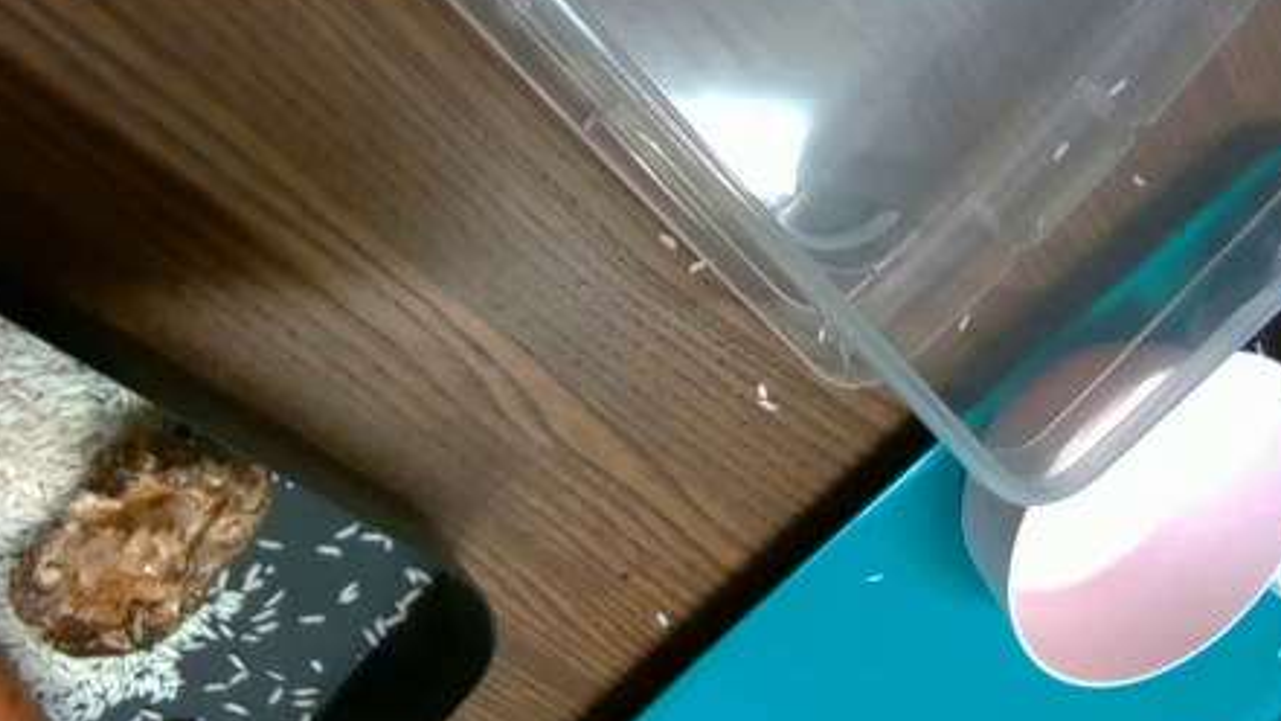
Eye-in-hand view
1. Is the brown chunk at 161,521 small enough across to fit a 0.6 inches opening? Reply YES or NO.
NO
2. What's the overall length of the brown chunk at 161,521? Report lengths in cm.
6.3
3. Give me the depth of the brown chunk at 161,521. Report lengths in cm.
21.8
